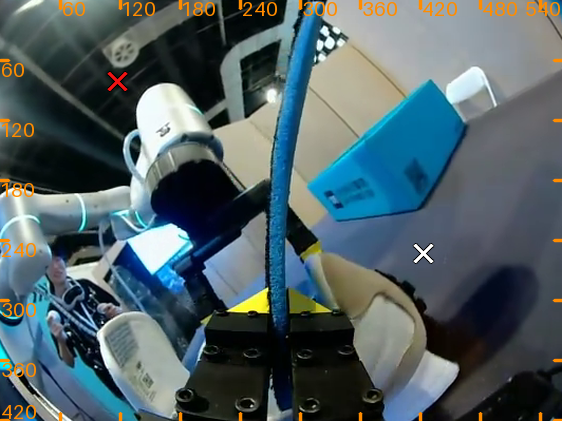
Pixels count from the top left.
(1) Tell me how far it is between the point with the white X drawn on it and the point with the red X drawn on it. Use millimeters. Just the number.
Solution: 4747
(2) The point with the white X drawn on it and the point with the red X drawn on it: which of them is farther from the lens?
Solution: point with the red X drawn on it
